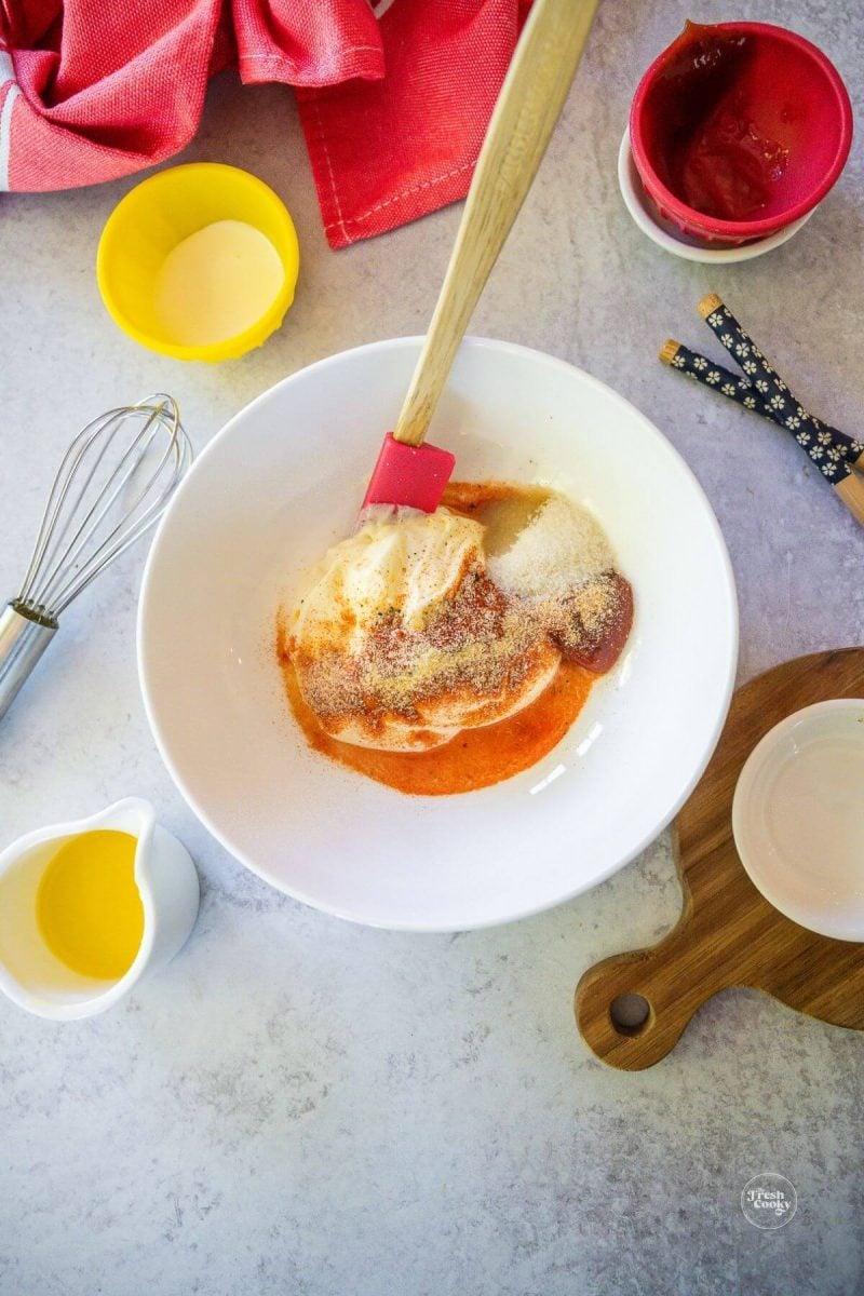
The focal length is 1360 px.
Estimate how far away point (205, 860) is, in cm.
50.4
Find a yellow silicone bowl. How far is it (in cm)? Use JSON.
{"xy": [174, 225], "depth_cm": 50.3}
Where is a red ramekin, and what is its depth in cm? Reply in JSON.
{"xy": [787, 121], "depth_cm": 48.0}
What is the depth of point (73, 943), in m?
0.486
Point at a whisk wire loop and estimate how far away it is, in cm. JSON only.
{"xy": [98, 505], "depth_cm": 51.5}
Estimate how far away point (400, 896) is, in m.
0.459
